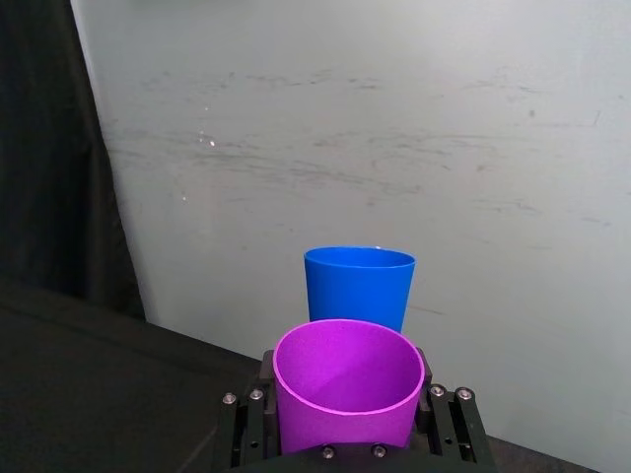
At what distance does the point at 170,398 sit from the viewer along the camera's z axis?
0.36 m

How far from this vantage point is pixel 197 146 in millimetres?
713

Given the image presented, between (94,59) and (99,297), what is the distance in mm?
489

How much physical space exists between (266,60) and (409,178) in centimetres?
28.5

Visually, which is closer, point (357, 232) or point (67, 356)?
point (67, 356)

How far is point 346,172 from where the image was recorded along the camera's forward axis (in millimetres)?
592

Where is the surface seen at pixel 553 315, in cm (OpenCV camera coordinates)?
(32.0, 10.6, 51.7)

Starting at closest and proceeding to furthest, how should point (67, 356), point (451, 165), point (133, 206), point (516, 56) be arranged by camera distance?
point (67, 356) → point (516, 56) → point (451, 165) → point (133, 206)

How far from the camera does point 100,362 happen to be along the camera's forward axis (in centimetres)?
40.7

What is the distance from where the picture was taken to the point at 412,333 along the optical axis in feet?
2.06

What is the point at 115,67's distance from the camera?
744 mm

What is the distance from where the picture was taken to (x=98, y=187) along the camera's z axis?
0.80 meters

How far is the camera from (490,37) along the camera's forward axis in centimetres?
45.3

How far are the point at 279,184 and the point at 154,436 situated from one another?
427 millimetres

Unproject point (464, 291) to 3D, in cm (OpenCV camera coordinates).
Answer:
(21.8, 7.9, 56.4)

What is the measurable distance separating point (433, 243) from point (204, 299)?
51.0 centimetres

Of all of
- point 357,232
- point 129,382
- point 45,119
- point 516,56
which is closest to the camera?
point 129,382

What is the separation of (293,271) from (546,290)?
0.39 m

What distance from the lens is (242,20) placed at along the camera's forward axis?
59.3 cm

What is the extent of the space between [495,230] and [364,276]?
0.37 meters

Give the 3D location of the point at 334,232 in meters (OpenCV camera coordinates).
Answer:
(0.032, -0.008, 0.634)

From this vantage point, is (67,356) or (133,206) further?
(133,206)

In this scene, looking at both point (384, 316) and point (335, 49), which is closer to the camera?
point (384, 316)
